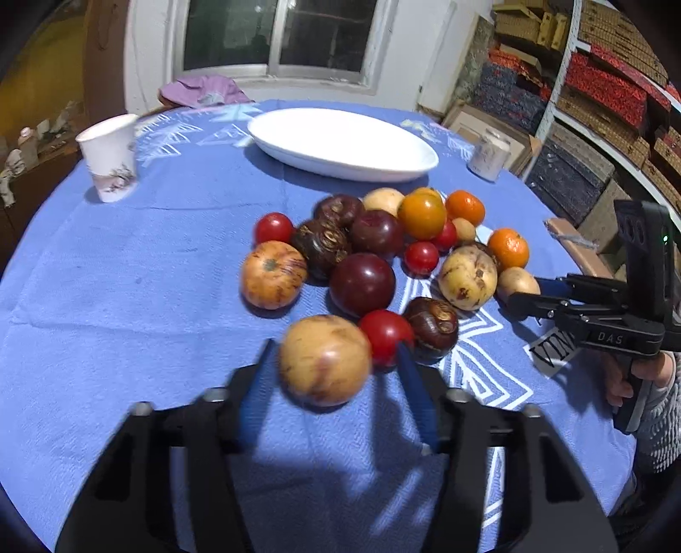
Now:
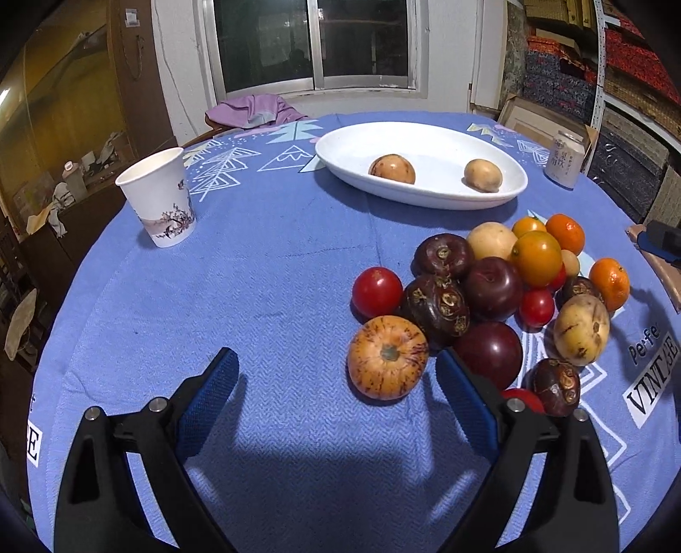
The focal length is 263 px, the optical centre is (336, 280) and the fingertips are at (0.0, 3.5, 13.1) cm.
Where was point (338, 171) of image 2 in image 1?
[261, 143]
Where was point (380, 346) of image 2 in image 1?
[263, 260]
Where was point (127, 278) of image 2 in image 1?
[73, 226]
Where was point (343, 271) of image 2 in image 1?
[251, 220]
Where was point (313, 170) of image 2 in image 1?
[244, 145]
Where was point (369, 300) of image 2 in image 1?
[265, 236]
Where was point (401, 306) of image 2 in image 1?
[290, 241]
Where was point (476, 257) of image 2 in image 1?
[364, 211]
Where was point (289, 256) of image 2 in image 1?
[210, 208]
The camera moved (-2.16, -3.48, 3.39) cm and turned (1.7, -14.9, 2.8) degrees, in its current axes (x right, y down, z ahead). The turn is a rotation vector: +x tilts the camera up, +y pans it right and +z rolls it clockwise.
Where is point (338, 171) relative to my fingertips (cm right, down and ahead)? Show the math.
Same point in image 1: (261, 143)
Lens distortion: too large to triangulate
Estimated depth ≈ 22.7 cm
Right of the camera ≈ 0.1 cm
Down from the camera ≈ -10.0 cm
From the fingertips = (right, down, depth) - fingertips = (0.1, -10.0, 22.7) - (0.0, 3.5, 13.1) = (0.1, -13.5, 9.6) cm
Is that point where the fingertips would close? no
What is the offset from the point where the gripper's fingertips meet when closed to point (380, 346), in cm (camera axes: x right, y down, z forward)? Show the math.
Same point in image 1: (263, 260)
Lens distortion: small
With the camera's turn undone = (263, 260) rotated by (-1.7, 14.9, -2.8) degrees = (333, 270)
Shift in y = 270 - 346 = -76 px
Pixels from centre = 270 - 280 = -10 px
Depth = (focal length × move down - pixels from centre × move ahead) / shift = (263 × (-3.48) - (-10) × 3.39) / (-76) = (-915.24 - (-33.9)) / (-76) = -881.34 / (-76) = 11.6 cm
Right of the camera = (x - centre x) × depth / focal length = (380 - 336) × 11.6 / 263 = 1.9 cm
Down from the camera = (y - centre y) × depth / focal length = (346 - 280) × 11.6 / 263 = 2.9 cm
From the fingertips = (right, down, depth) - fingertips = (1.9, 2.9, 11.6) - (0.0, 3.5, 13.1) = (1.9, -0.6, -1.5) cm
Is that point where the fingertips would close? yes
